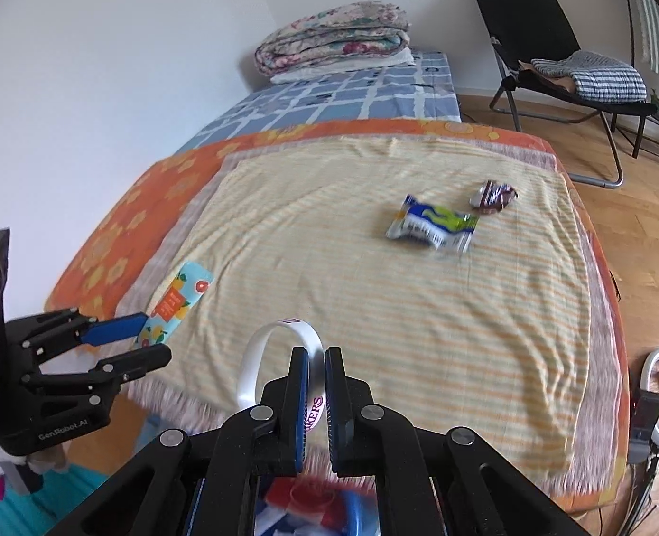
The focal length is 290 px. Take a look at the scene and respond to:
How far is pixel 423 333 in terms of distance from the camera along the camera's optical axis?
252mm

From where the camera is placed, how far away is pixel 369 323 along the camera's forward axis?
0.887ft

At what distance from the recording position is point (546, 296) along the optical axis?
0.790ft

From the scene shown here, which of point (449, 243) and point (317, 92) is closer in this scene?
point (449, 243)

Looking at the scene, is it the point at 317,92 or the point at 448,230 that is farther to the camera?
the point at 317,92

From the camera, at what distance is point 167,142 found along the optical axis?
36.81 inches

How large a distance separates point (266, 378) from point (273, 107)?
96.0cm

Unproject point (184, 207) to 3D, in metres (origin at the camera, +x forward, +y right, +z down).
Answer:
(0.538, -0.295, -0.126)

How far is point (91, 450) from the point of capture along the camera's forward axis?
510mm

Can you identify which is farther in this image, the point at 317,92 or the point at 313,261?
the point at 317,92

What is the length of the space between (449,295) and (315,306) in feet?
0.445

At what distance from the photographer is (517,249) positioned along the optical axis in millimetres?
284

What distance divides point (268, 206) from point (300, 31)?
3.665 feet

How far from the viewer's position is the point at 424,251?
1.020ft

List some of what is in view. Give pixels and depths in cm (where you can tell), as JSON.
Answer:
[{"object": "thin white ring", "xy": [275, 344]}, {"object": "bed", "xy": [368, 298], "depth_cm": 28.9}]

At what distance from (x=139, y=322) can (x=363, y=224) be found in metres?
0.270

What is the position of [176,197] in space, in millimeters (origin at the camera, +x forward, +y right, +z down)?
(594, -351, -167)

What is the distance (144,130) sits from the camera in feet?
2.713
